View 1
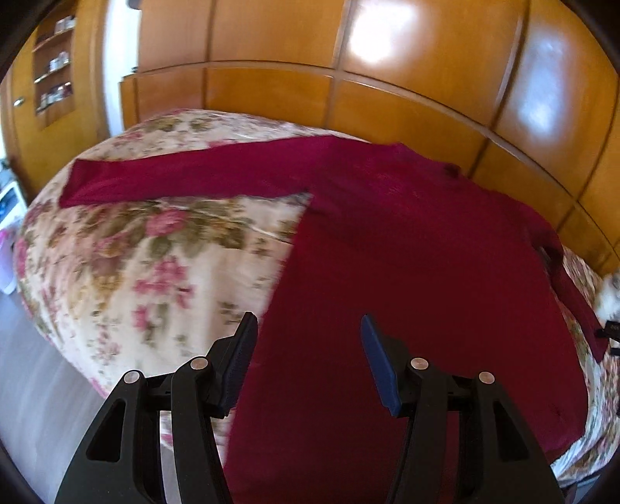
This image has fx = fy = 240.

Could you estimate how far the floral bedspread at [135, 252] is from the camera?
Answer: Approximately 19.2 cm
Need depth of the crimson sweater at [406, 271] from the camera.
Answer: Approximately 22.6 cm
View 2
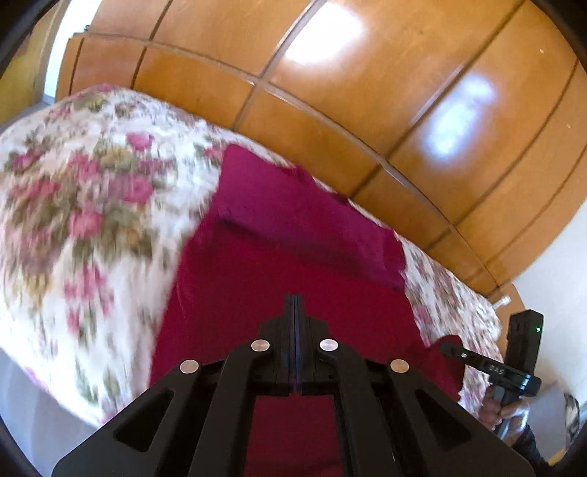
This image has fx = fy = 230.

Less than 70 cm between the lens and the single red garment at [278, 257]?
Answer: Yes
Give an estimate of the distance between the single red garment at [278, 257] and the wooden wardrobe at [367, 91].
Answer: Approximately 48.5 cm
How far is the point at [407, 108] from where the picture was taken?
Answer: Approximately 47.3 cm
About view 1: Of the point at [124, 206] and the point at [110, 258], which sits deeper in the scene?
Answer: The point at [124, 206]
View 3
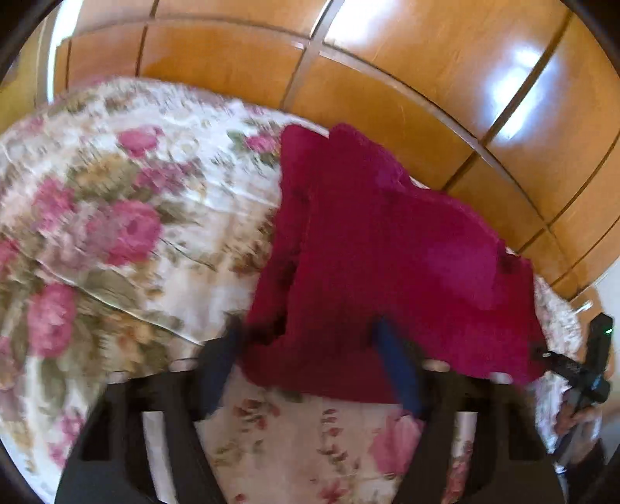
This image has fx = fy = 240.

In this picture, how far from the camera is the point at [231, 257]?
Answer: Approximately 14.6 cm
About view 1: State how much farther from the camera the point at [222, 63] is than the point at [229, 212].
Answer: Approximately 22.0 cm
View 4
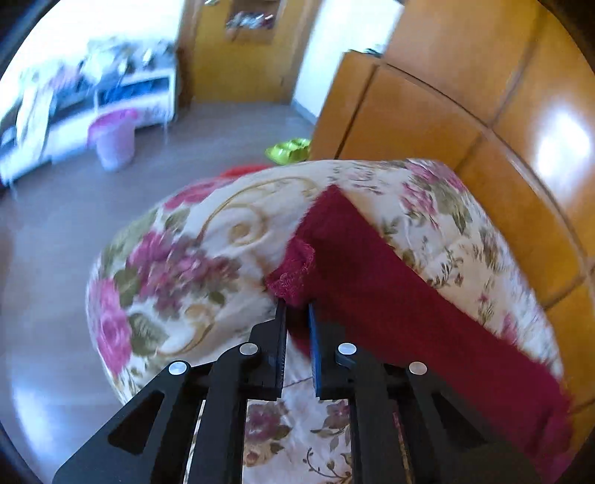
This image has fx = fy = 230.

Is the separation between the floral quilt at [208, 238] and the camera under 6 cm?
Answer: No
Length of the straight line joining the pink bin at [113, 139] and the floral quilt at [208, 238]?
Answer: Approximately 119.2 cm
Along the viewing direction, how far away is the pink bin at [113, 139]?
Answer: Approximately 76.5 cm
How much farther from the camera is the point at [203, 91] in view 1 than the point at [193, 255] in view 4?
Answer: 42.5 cm
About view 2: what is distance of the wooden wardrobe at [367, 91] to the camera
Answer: Approximately 46.1 cm
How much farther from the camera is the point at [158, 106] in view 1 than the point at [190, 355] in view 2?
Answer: 45.1 cm
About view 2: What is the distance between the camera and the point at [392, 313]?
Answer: Approximately 34.8 cm
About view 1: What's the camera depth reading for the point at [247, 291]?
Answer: Approximately 18.7 cm
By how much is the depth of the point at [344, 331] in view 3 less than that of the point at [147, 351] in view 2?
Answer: 2.0 cm
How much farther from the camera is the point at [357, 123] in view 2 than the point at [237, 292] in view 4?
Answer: 40.1 cm
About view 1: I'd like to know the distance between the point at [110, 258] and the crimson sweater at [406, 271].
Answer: Approximately 30.1 cm
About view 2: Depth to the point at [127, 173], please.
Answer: Approximately 23.8 cm
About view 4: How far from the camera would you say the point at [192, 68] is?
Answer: Approximately 117.2 cm
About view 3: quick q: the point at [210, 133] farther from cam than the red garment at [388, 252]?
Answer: Yes
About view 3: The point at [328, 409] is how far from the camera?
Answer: Approximately 11.2 cm
